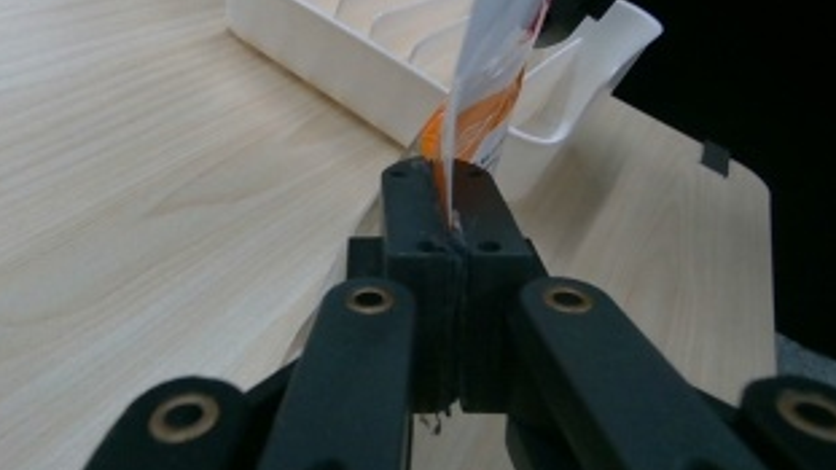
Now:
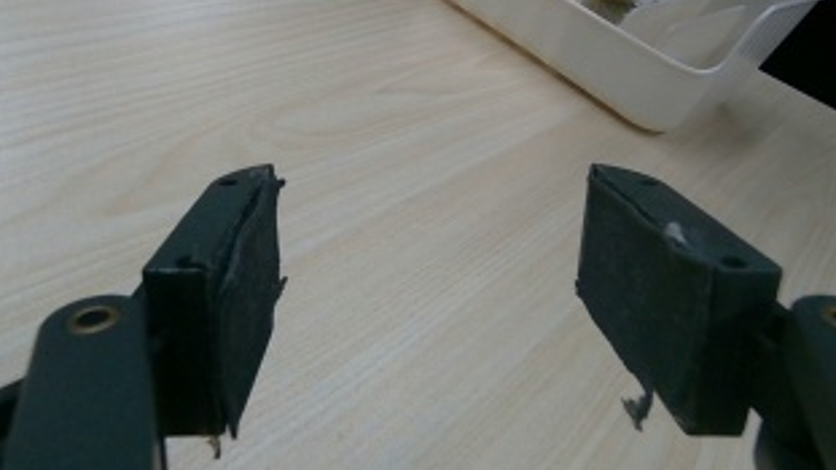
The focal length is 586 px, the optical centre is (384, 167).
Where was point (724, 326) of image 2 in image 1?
on the gripper
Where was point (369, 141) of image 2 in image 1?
[129, 308]
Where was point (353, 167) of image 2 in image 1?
[100, 367]
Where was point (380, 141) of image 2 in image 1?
[146, 304]
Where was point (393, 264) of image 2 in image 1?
out of view
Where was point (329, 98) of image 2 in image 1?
[71, 241]
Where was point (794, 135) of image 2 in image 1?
[640, 171]
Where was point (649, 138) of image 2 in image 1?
hidden
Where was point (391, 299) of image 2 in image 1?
out of view
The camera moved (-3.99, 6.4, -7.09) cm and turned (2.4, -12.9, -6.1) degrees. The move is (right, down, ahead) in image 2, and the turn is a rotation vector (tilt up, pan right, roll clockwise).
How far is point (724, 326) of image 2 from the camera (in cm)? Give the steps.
Same point in image 1: it moves with the camera, so can't triangulate
Depth ≈ 7.0 cm
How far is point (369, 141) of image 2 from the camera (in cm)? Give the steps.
Same point in image 1: (129, 308)
Lens distortion: small
Without the rotation = (129, 308) rotated by (-2.4, 12.9, 6.1) degrees = (259, 304)
Disparity in y = 304 − 141 = 163 px
Pixels from centre = 304 − 167 = 137 px
Depth = (focal length × move down − pixels from centre × move ahead) ÷ disparity = (586 × 6.4 − 137 × (-7.09)) ÷ 163 = (3750.4 − (-971.33)) ÷ 163 = 4721.73 ÷ 163 = 29.0 cm
